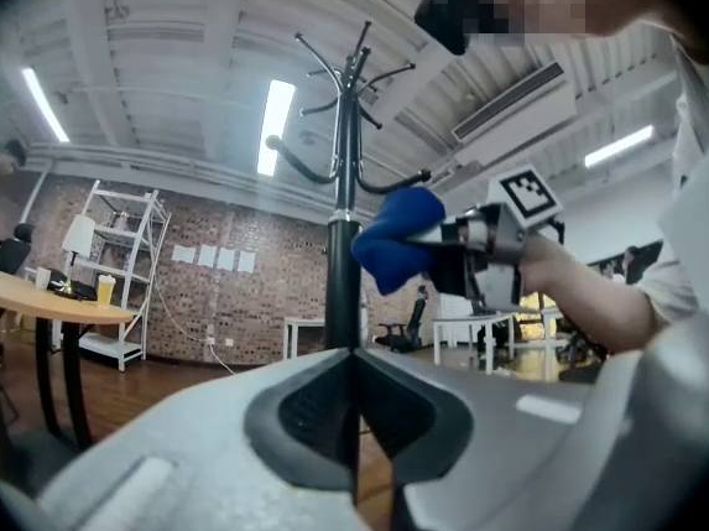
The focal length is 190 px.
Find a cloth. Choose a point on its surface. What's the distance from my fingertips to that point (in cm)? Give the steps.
Where the fingertips would meet: pixel (356, 344), depth ≈ 11.0 cm
Cloth: pixel (396, 240), depth ≈ 18.8 cm
Ahead = object depth − fingertip depth = 18.8 − 11.0 = 7.8 cm
Right of the fingertips ≈ 4.7 cm
Down from the fingertips ≈ -7.2 cm
Total distance = √(ahead² + right² + down²) = √(7.8² + 4.7² + (-7.2)²) = 11.6 cm
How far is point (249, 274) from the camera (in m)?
2.22
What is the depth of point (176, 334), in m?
1.62
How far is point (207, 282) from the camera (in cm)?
194.6
